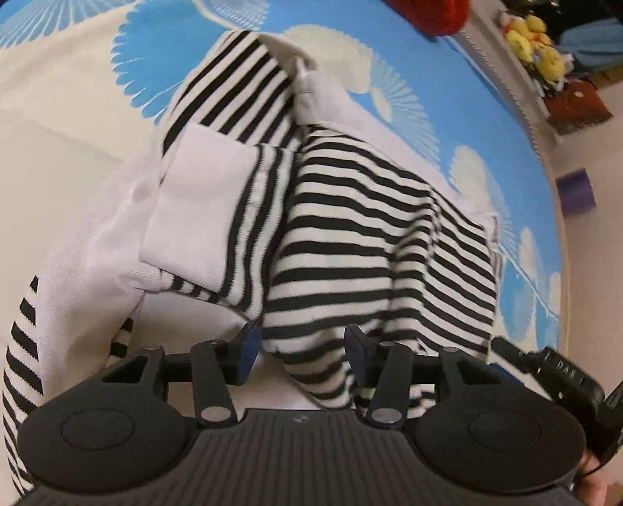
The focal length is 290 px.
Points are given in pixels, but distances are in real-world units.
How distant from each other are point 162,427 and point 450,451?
0.199 feet

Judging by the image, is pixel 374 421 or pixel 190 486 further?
pixel 374 421

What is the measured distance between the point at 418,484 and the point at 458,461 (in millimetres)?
10

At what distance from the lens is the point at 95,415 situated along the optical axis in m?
0.050

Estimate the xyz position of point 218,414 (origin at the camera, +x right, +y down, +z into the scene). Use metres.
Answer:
(-0.020, 0.036, 0.061)

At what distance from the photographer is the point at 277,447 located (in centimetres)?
5.2

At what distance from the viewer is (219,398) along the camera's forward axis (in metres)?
0.068

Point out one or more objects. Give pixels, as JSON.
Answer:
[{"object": "black-and-white striped garment", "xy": [370, 233]}]

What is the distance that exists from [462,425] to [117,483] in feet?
0.234

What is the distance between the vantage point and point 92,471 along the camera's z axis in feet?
0.112

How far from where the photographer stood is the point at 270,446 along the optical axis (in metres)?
0.052

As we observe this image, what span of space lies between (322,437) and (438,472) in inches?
1.00

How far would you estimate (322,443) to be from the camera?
0.053 meters

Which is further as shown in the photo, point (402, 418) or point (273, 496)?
point (402, 418)

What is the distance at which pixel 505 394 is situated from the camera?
0.199ft

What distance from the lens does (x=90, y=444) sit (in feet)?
0.134

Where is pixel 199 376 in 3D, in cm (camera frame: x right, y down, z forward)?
(-3.0, 3.4, 7.8)

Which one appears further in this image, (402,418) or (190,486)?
(402,418)
